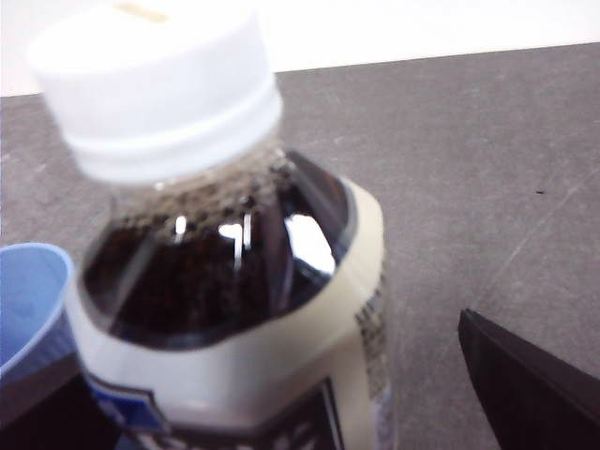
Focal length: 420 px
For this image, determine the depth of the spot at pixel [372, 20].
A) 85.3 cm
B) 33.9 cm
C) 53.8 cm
C
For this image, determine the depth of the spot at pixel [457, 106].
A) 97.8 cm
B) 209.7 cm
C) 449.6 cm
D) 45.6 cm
D
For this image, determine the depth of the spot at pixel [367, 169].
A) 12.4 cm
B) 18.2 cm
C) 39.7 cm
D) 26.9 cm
C
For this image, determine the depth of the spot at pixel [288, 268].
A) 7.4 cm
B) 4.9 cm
A
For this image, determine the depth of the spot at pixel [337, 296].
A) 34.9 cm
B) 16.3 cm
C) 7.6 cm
C
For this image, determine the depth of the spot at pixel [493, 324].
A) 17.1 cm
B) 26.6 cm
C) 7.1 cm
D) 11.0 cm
D
